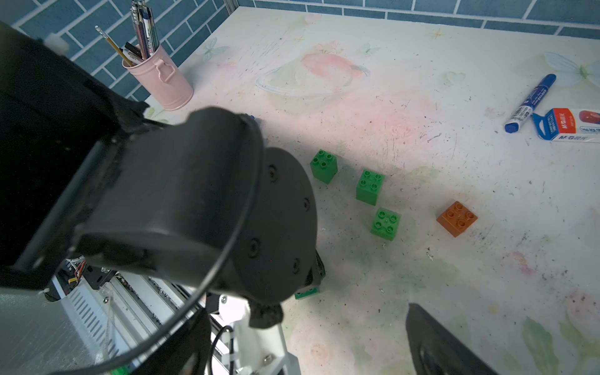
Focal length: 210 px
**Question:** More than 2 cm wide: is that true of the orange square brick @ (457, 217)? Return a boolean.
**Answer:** True

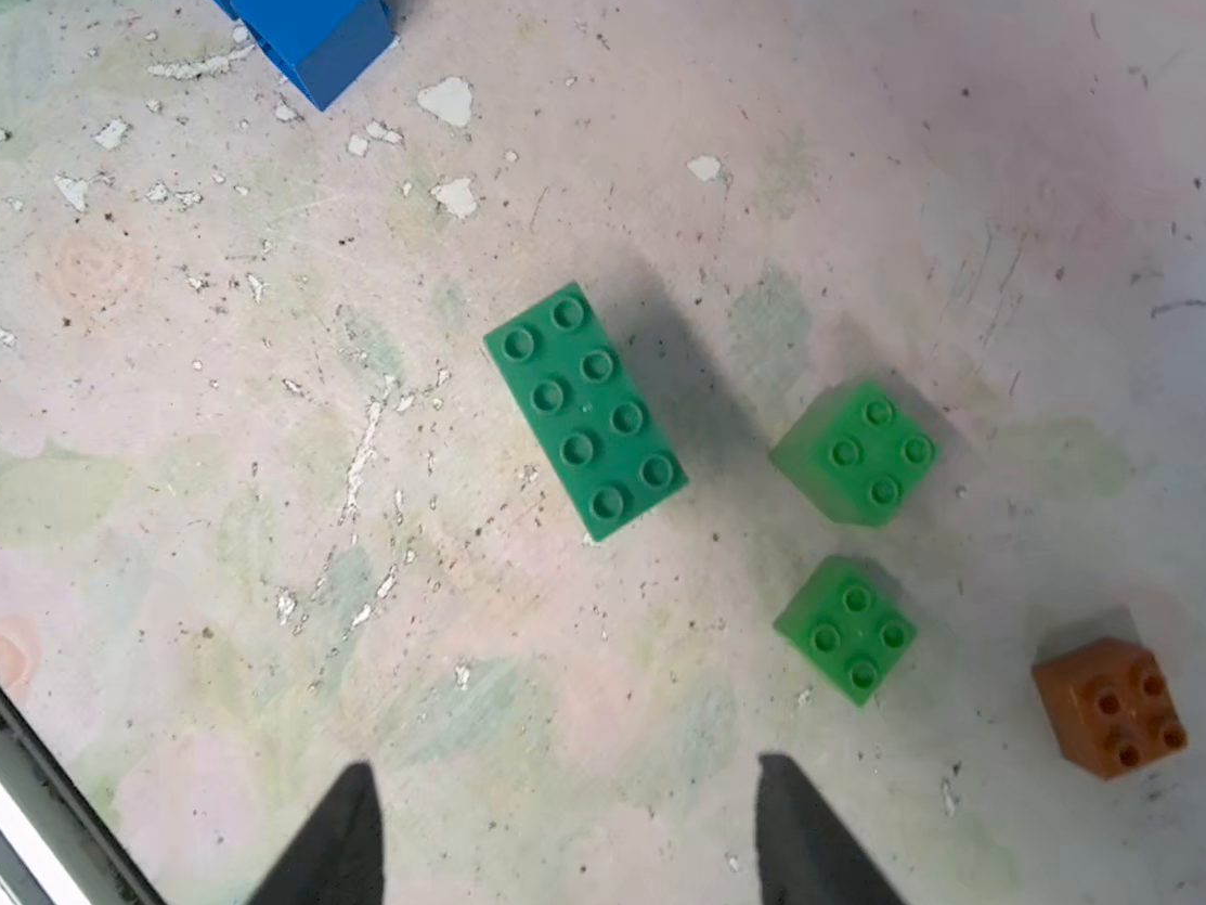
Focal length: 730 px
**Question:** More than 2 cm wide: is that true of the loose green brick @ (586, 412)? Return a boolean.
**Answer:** True

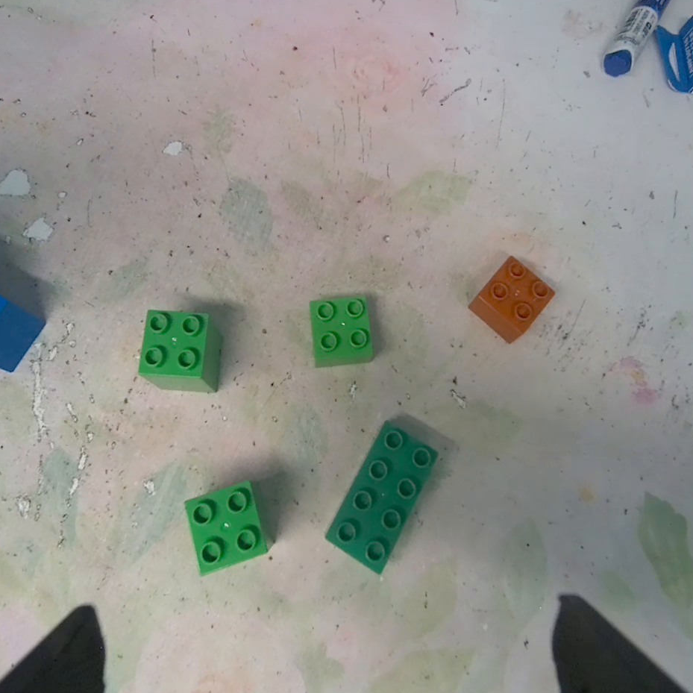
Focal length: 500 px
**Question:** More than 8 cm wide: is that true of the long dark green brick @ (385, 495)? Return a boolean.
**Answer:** False

